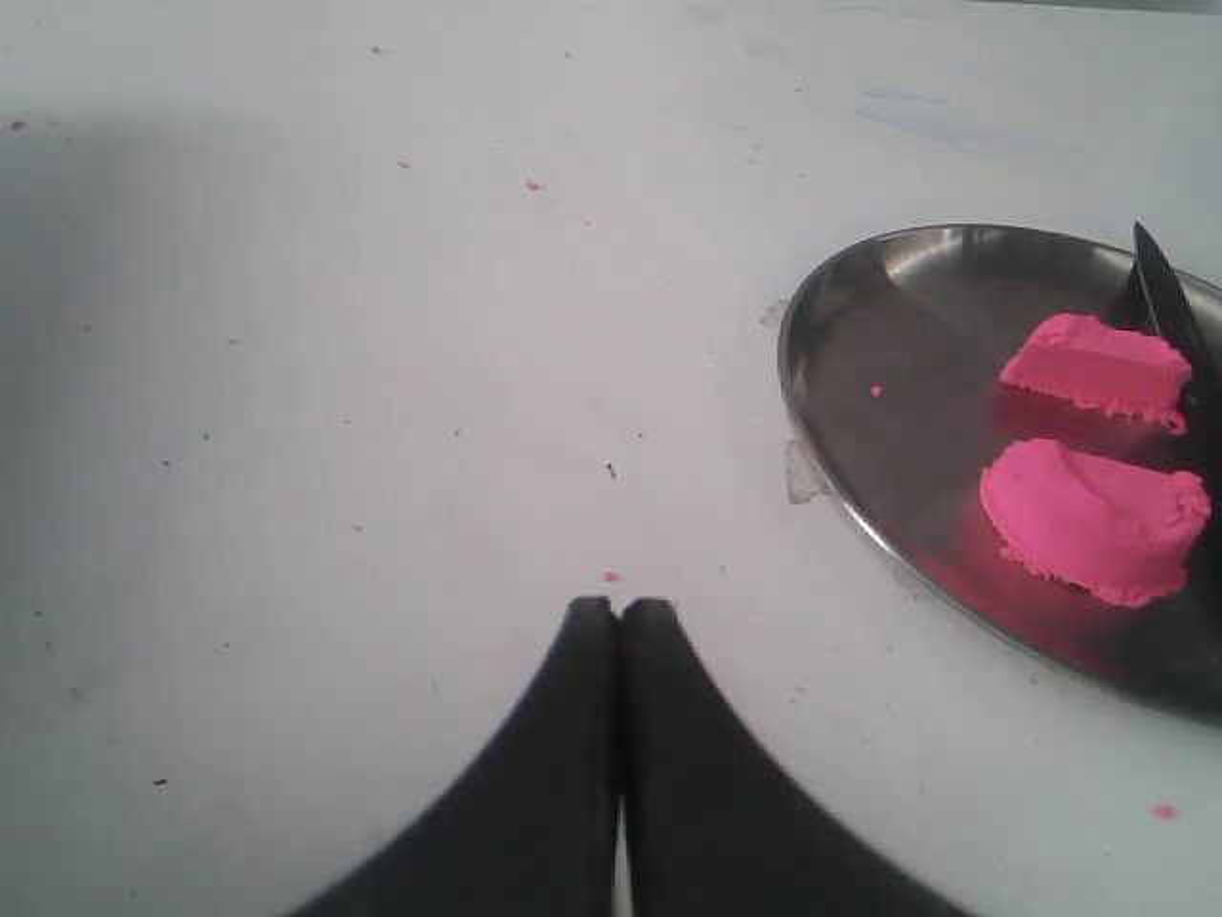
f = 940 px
> Suppose the fingers open to 9 cm. Is the pink dough at x=1110, y=526 narrow enough to slip between them?
Yep
> From the viewpoint of the camera, is the pink dough at x=1110, y=526 to the right or left of the plate at x=902, y=333?
Right
> In the image, does the plate at x=902, y=333 appear up or down from the pink dough at x=1110, y=526?
Up
